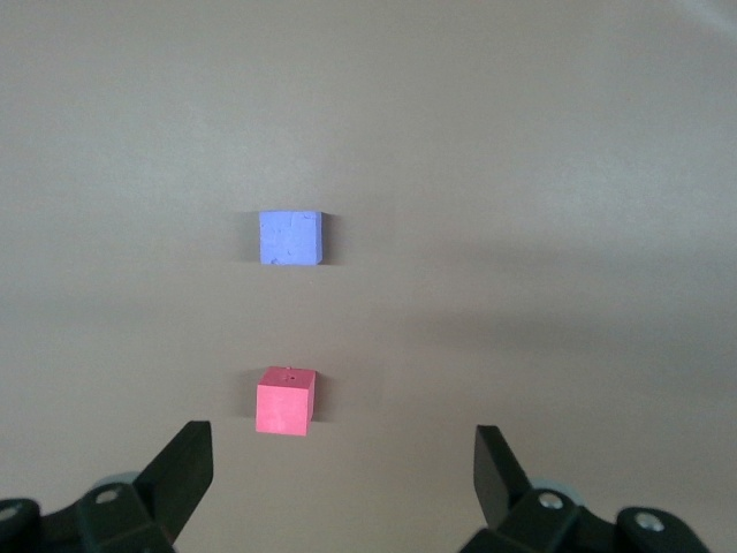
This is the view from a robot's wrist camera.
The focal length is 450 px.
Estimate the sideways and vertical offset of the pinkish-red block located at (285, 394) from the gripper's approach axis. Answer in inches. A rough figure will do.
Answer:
Left 4 inches, down 4 inches.
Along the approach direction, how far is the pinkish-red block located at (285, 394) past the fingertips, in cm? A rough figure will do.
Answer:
35 centimetres.
